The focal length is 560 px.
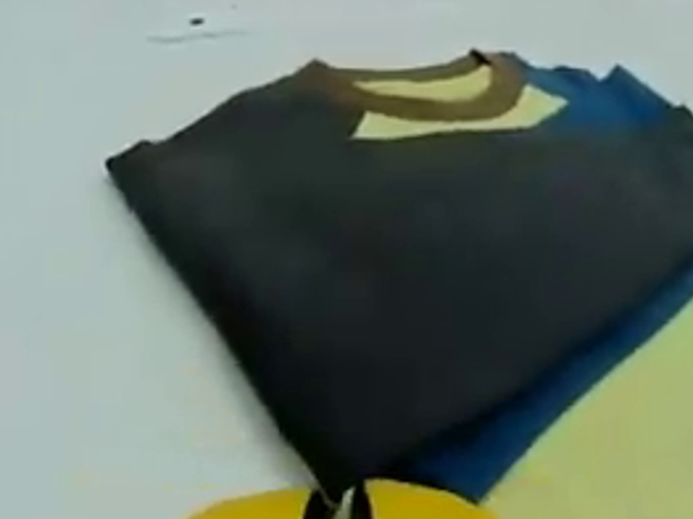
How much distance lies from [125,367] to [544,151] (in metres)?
0.203

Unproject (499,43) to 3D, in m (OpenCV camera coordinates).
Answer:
(0.113, -0.156, 0.377)

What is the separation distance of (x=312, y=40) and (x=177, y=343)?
0.773 ft

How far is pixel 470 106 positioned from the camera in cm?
27.9

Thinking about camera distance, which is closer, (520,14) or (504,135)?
(504,135)

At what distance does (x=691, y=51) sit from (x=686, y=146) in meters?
0.338

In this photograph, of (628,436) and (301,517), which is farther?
(628,436)

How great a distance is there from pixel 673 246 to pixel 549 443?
0.124 meters

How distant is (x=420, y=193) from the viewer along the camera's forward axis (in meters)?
0.209

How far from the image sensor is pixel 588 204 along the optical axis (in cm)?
22.2

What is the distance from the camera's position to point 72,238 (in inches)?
6.94

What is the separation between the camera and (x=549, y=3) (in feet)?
1.673

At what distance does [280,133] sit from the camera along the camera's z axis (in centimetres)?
23.3

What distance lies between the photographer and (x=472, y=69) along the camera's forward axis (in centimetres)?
32.1

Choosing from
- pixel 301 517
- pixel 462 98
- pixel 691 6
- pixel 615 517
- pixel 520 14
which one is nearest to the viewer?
pixel 301 517

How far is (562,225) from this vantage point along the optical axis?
0.208m

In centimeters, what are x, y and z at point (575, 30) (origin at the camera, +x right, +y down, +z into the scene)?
(21.2, -20.6, 45.0)
